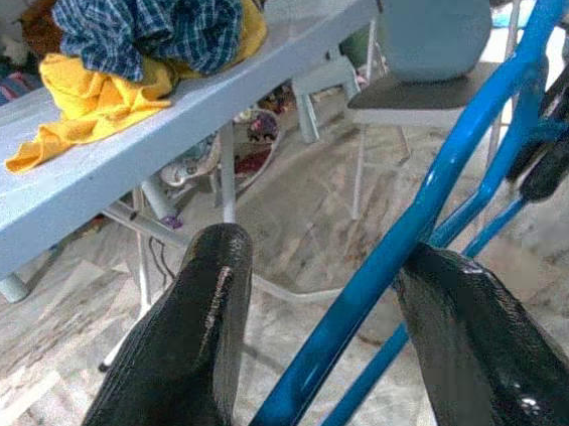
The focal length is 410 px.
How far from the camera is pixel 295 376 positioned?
74mm

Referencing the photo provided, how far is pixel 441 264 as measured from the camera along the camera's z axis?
0.08 m

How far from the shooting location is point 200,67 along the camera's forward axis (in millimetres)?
533

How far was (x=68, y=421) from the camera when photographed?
1.07 metres

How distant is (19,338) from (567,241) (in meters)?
1.72

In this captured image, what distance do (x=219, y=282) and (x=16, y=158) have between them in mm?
499

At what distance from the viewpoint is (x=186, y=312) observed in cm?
6.5

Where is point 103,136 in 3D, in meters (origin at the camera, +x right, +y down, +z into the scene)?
(-0.208, -0.088, 0.476)

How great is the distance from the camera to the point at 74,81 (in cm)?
51.2

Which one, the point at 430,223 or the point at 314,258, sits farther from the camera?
the point at 314,258

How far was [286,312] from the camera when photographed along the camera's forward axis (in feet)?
3.73

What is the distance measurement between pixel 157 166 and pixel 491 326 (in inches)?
17.06

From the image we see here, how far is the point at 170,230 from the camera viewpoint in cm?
76.7

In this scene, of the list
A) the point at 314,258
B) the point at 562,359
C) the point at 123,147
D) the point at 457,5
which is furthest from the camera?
the point at 314,258

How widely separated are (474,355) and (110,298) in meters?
1.53

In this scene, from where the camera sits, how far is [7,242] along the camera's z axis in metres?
0.37

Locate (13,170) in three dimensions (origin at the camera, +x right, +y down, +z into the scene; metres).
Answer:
(-0.309, -0.048, 0.476)

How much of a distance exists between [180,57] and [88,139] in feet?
0.49

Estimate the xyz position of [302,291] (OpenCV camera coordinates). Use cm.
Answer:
(5.2, 22.8, 117.8)

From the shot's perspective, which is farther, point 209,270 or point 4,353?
point 4,353

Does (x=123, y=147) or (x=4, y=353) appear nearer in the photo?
(x=123, y=147)

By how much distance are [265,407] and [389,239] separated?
0.04m

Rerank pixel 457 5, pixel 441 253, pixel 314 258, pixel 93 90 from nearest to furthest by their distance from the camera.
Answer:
pixel 441 253
pixel 93 90
pixel 457 5
pixel 314 258
